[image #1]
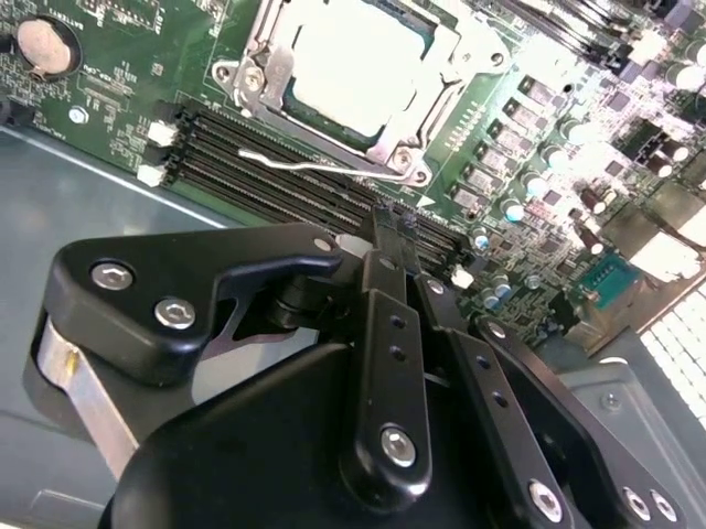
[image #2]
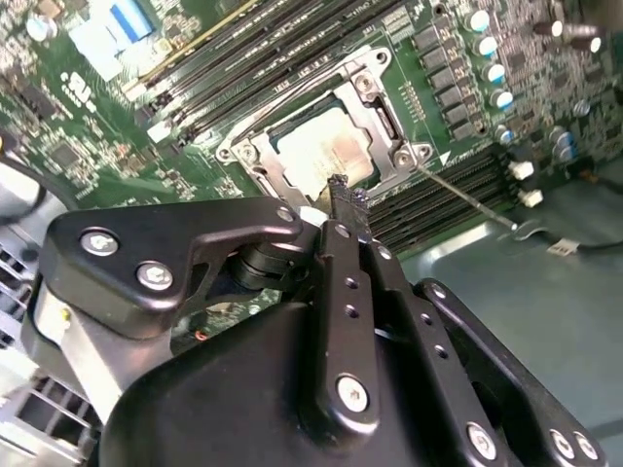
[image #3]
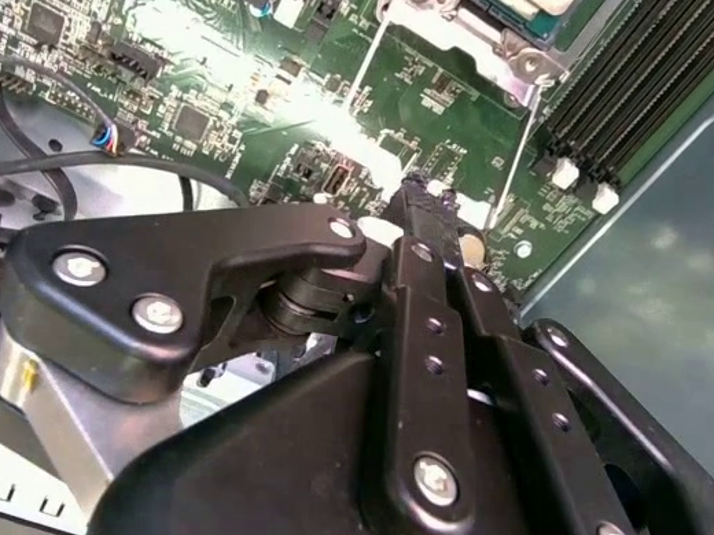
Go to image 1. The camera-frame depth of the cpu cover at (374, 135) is 0.18 m.
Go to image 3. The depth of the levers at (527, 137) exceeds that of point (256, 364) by 0.03 m.
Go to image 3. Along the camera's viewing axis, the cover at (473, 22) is 0.18 m out.
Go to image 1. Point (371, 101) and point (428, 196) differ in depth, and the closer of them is point (371, 101).
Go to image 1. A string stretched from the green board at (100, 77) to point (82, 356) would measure 0.16 m.
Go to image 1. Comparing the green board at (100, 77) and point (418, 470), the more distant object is the green board at (100, 77).
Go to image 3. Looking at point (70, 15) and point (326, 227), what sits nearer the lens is point (326, 227).
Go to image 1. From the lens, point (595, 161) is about 0.19 m away.
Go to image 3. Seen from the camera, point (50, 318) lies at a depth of 0.07 m.
